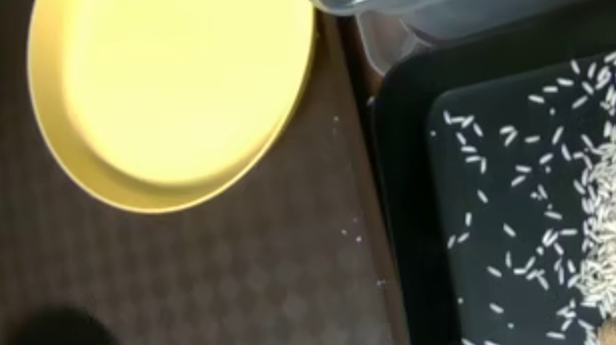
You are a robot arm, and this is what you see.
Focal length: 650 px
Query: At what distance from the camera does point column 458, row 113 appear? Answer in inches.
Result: 11.2 inches
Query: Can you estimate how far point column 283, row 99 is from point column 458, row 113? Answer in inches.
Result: 3.5 inches
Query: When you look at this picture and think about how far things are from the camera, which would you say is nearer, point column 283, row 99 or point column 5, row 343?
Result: point column 283, row 99
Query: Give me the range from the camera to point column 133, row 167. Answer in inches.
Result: 14.5 inches
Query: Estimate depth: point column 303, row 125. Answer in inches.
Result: 12.7 inches
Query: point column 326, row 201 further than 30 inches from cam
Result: no
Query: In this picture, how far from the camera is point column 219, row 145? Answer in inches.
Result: 13.5 inches
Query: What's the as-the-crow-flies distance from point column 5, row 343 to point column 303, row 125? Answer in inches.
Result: 9.6 inches
